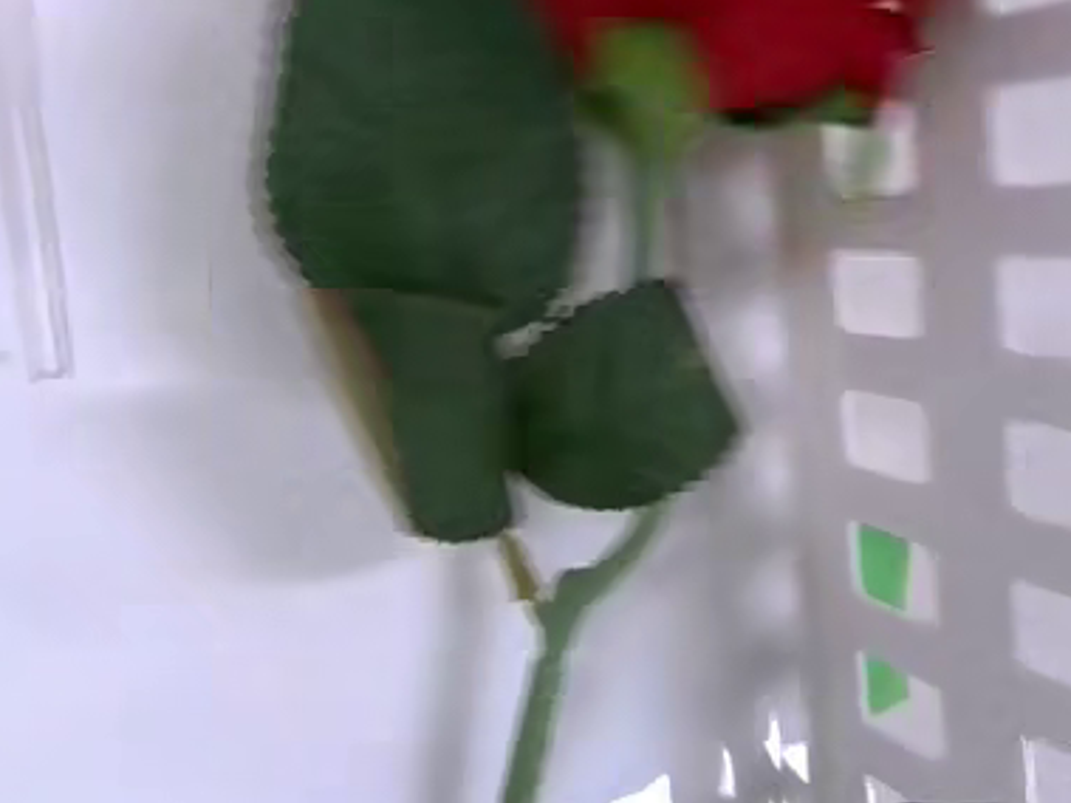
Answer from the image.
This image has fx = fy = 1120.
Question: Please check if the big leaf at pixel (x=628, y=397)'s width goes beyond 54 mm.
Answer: no

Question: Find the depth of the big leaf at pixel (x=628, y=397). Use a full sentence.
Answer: The big leaf at pixel (x=628, y=397) is at a depth of 16.6 cm.

